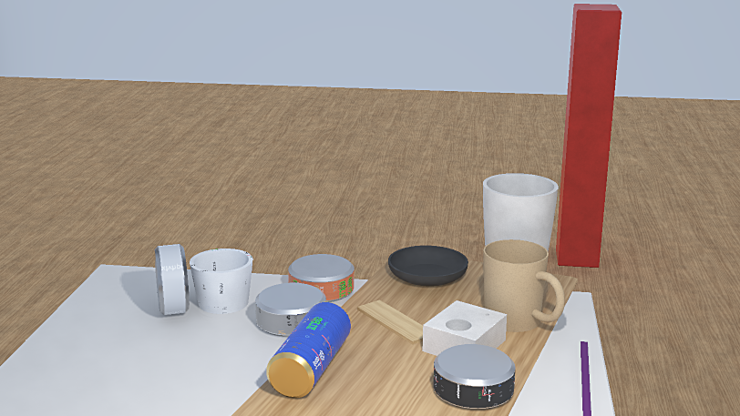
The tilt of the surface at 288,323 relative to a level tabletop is 90 degrees.
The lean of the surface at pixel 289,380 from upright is 0 degrees.
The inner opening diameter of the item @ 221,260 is 7 centimeters.
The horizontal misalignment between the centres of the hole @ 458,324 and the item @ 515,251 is 11 centimeters.
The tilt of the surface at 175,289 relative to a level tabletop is 83 degrees.
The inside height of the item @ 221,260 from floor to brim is 6 centimeters.
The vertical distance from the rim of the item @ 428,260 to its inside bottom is 2 centimeters.
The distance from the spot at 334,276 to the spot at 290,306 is 10 centimeters.
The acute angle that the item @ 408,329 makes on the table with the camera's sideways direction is 54 degrees.
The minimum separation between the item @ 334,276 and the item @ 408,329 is 3 centimeters.
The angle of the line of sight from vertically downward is 70 degrees.
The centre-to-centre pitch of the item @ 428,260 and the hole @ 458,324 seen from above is 21 centimeters.
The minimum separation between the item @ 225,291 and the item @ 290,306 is 3 centimeters.
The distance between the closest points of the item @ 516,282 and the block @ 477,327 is 2 centimeters.
